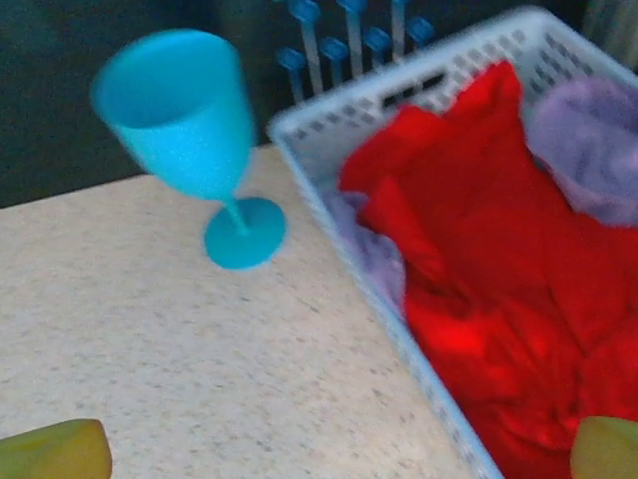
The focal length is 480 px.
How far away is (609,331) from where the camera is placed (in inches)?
11.11

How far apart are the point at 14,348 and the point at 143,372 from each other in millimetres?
118

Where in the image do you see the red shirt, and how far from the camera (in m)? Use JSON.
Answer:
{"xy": [504, 298], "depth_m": 0.296}

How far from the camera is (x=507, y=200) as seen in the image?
1.143 feet

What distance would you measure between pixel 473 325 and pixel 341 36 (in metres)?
0.260

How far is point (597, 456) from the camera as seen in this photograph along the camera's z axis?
8.3 cm

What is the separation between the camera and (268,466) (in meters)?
0.316

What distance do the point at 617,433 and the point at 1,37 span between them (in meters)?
0.426

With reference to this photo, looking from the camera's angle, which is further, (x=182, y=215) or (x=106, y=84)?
(x=182, y=215)

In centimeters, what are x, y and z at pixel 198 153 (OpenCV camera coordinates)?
(-7.1, -5.0, 28.9)

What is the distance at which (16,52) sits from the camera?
0.363m

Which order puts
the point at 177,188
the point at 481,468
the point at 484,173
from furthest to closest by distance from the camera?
1. the point at 484,173
2. the point at 177,188
3. the point at 481,468

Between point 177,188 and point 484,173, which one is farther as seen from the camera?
point 484,173

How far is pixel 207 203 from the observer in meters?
0.447

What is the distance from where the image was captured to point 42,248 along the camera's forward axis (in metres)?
0.445

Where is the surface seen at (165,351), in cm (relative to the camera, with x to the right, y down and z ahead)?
(-11.8, 8.7, 37.2)

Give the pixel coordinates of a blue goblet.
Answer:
(177, 111)

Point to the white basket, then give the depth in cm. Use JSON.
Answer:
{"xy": [479, 43], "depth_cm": 39.3}

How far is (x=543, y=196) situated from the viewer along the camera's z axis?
0.352 meters

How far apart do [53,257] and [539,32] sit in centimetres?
46.1
